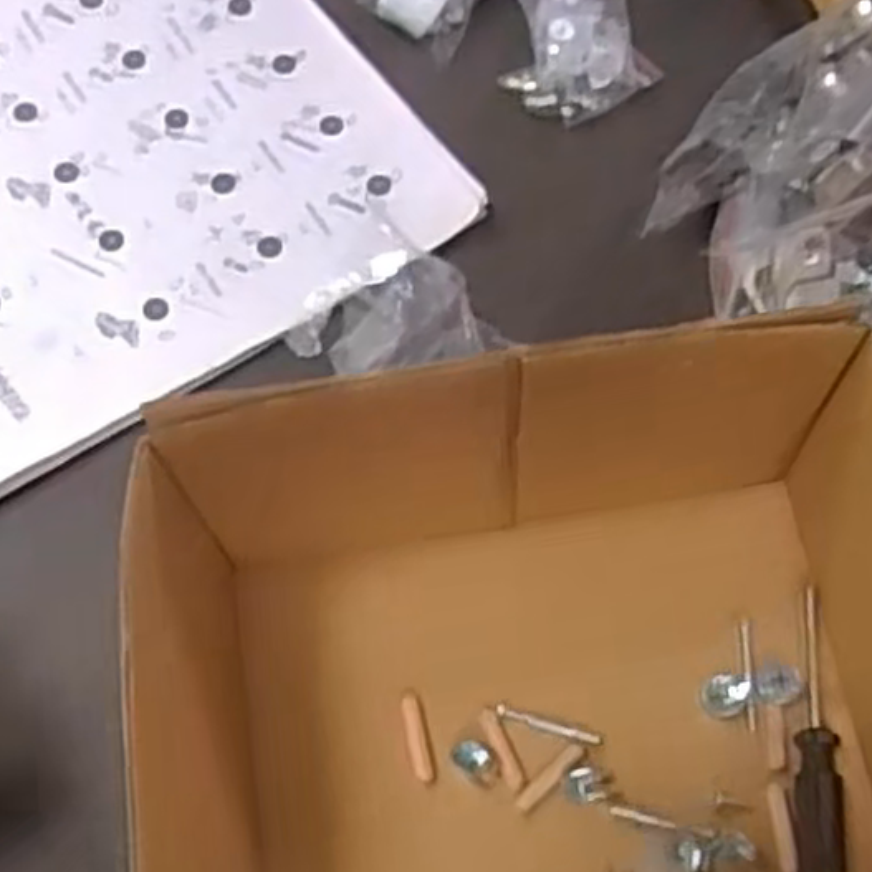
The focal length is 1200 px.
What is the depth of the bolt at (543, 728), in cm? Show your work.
Endpoints: (495, 710), (603, 743)
Physical size ≈ 3.7 cm
Size in pixels = √((603 - 495)² + (743 - 710)²) = 113 px
Depth = focal length × physical size / size in pixels = 1200 × 3.7 / 113 = 39.3 cm
